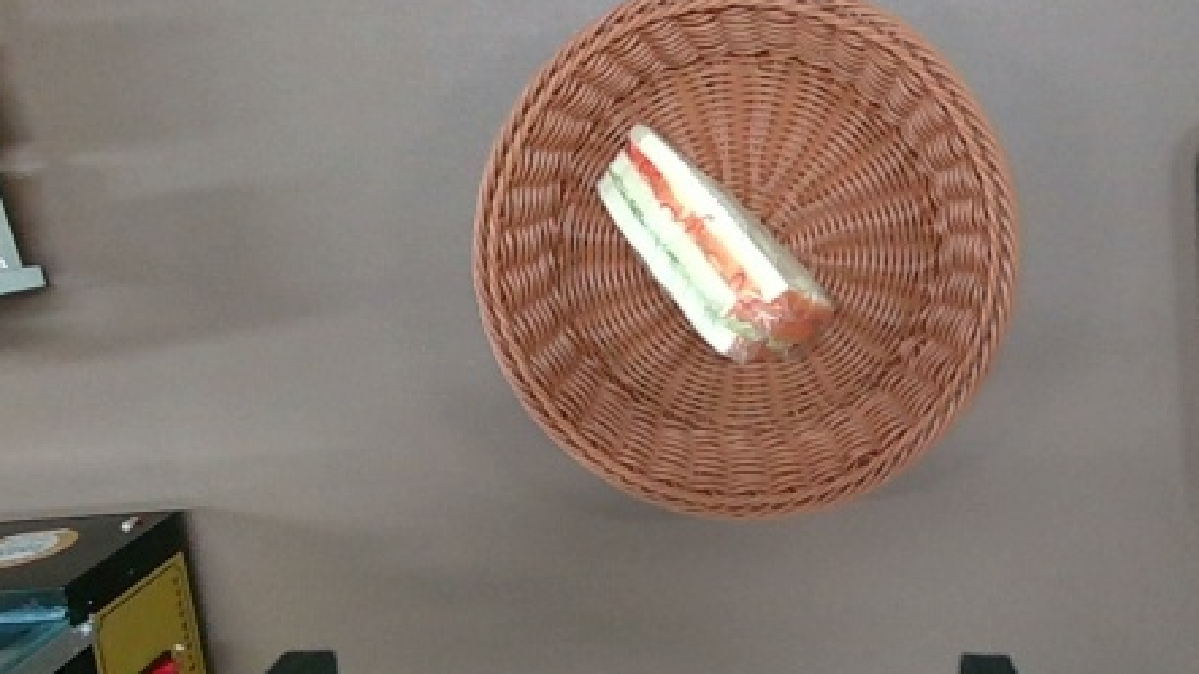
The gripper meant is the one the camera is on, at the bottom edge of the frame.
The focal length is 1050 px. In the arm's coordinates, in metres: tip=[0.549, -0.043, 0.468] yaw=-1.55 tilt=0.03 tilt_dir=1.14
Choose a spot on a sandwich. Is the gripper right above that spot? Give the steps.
Sandwich: at (707, 244)
Spot straight below the gripper: (724, 335)
Error right in the image ≈ -0.008 m
Error up in the image ≈ 0.040 m
Image right, in the arm's axes = (cos(yaw), sin(yaw)) = (cos(-1.55), sin(-1.55)) = (0.021, -1.000)
Image up, in the arm's axes = (-sin(yaw), cos(yaw)) = (1.000, 0.021)
Move = error right × image right + error up × image up = -0.008 × (0.021, -1.000) + 0.040 × (1.000, 0.021) = (0.040, 0.009) m
Target = tip + move = (0.549, -0.043) + (0.040, 0.009) = (0.589, -0.034) m
Length of the move = √(0.040² + 0.009²) = 0.041 m
Lined up (within 0.02 m)? 0.041 ≥ 0.02, so no
